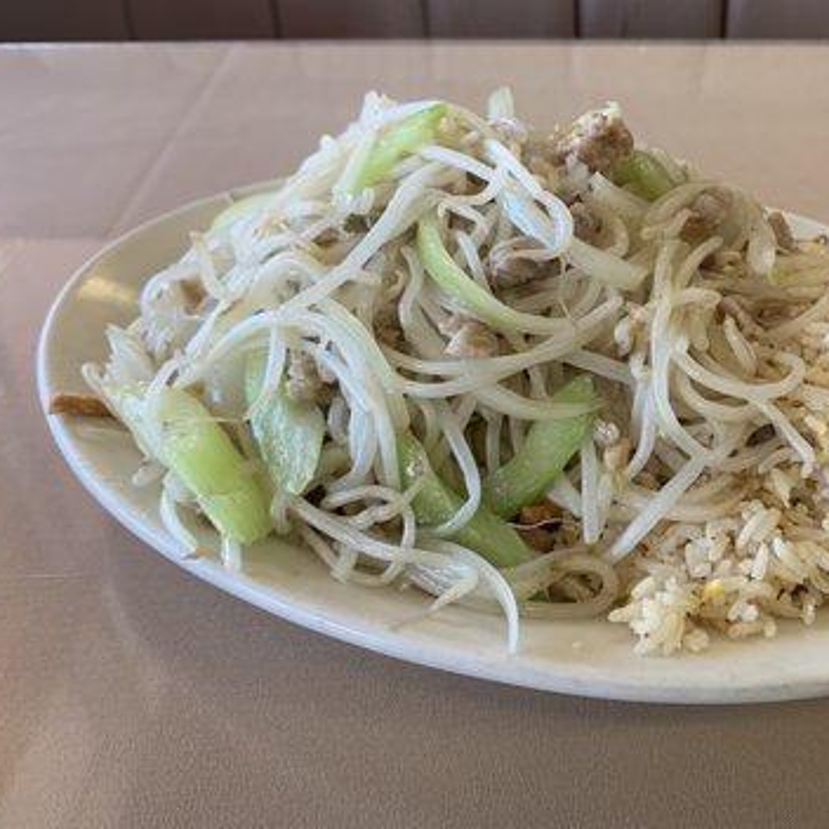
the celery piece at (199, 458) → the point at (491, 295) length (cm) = 9.5
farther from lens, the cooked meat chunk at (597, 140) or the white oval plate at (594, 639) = cooked meat chunk
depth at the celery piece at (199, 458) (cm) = 49.9
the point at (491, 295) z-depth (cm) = 51.4
